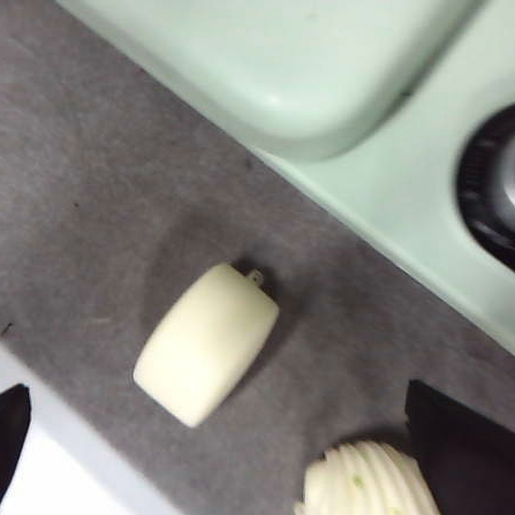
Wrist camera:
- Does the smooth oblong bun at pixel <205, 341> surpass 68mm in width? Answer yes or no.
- No.
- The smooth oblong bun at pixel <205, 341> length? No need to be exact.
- Roughly 71mm.
